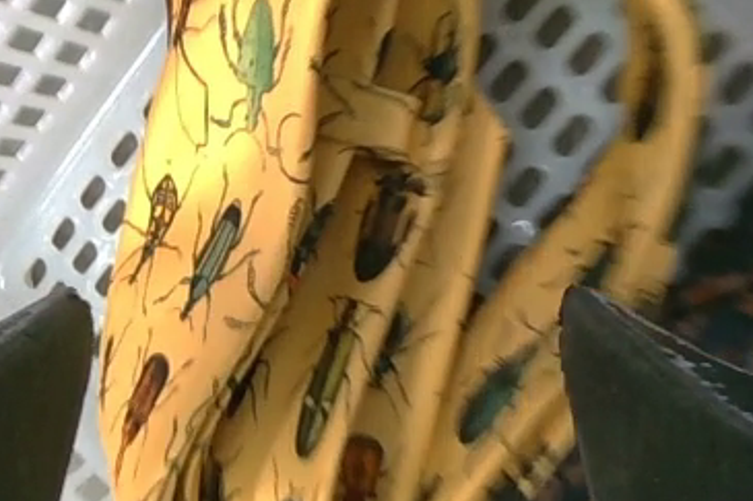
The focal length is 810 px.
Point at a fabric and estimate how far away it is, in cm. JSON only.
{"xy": [326, 438], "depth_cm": 15.8}
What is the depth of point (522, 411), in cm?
16.1
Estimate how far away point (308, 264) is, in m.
0.175
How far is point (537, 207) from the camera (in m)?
0.187
